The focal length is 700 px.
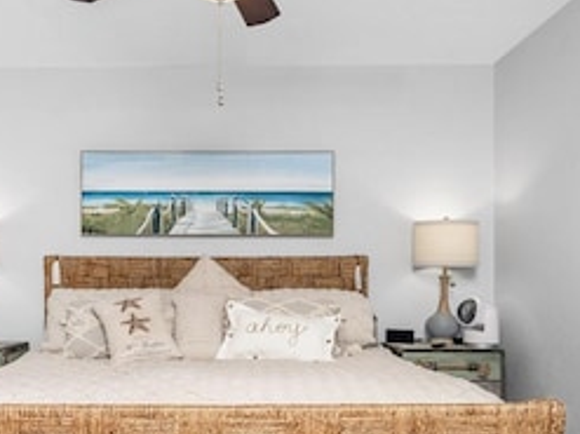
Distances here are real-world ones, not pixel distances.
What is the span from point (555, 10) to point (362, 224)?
62.1 inches

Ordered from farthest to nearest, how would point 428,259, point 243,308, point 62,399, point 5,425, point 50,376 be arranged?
point 428,259 → point 243,308 → point 50,376 → point 62,399 → point 5,425

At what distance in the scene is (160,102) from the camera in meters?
4.49

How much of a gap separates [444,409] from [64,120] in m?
3.40

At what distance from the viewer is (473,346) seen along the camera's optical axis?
4102 millimetres

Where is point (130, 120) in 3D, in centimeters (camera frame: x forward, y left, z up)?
(447, 103, 60)

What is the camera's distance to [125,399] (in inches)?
90.5

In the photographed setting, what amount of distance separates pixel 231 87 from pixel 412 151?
1220mm

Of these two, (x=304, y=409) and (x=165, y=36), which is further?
(x=165, y=36)

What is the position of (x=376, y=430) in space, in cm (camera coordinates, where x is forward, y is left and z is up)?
(179, -22, -55)

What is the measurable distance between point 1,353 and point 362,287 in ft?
7.24

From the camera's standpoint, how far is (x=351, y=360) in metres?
3.41

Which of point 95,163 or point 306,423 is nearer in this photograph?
point 306,423

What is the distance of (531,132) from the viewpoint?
13.4 ft

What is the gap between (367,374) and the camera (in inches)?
114

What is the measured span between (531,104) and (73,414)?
10.6ft

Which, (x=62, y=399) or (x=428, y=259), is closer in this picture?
(x=62, y=399)

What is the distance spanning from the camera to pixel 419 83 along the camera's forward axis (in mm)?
4640

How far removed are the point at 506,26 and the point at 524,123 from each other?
1.80ft

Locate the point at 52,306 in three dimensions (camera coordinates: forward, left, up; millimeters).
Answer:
(3863, 1359, -514)

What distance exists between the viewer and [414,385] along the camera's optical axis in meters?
2.60

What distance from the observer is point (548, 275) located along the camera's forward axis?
3.85 metres

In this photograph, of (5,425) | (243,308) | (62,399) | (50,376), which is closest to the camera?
(5,425)
